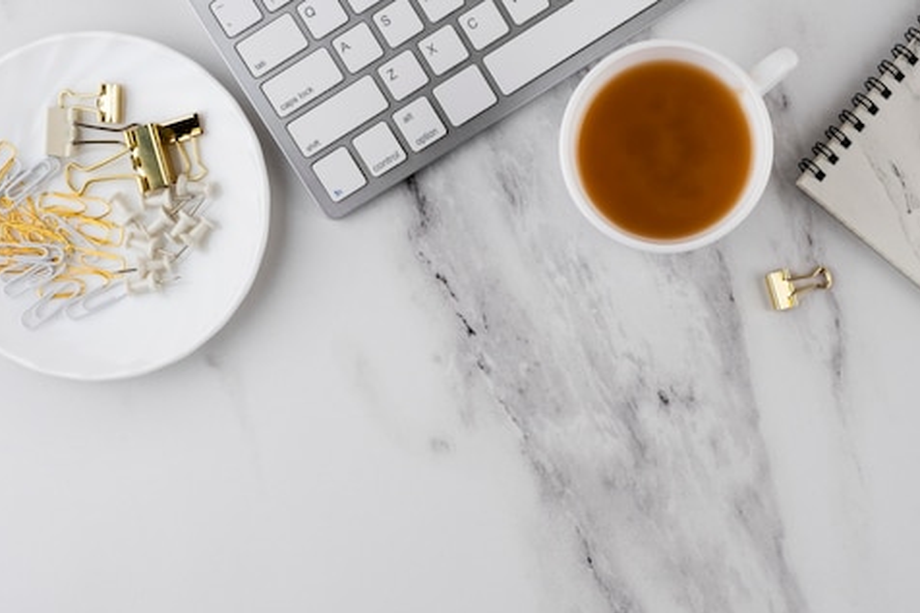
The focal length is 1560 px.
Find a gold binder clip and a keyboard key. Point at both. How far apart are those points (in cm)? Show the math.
Gold binder clip: at (140, 157), depth: about 65.4 cm
Keyboard key: at (337, 116), depth: about 65.8 cm
Gap in the image plane: about 8.4 cm
Depth gap = 65.8 - 65.4 = 0.4 cm
Distance = sqrt(gap in the image plane^2 + depth gap^2) = sqrt(8.4^2 + 0.4^2) = 8.4 cm
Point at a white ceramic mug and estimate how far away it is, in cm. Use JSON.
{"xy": [745, 97], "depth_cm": 63.0}
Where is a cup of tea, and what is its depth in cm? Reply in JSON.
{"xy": [669, 144], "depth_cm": 64.0}
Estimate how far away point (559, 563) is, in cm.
68.9
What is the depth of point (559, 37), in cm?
65.9
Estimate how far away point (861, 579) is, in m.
0.69
